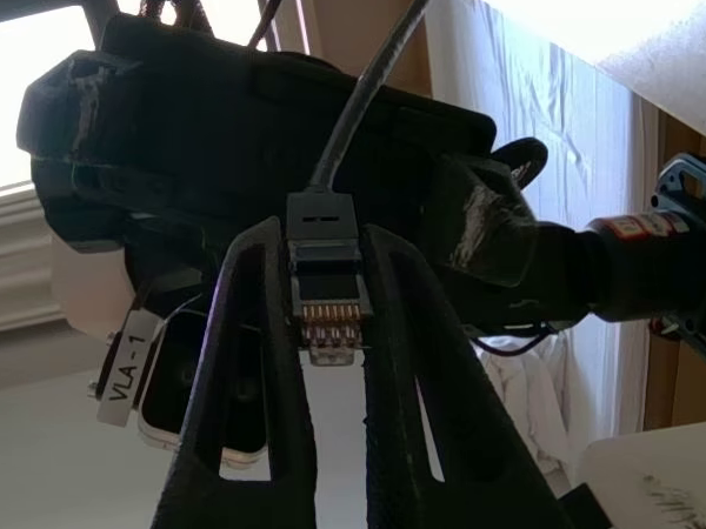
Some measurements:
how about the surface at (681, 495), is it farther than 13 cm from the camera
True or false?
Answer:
True
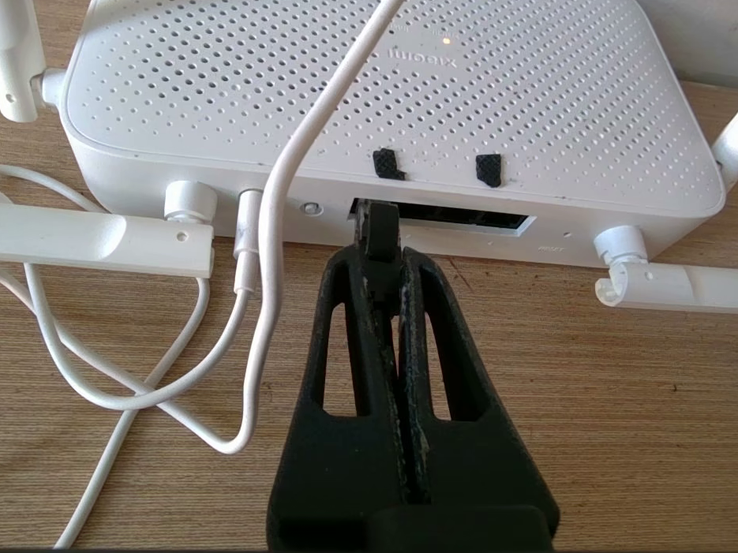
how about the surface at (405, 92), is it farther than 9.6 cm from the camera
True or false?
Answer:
True
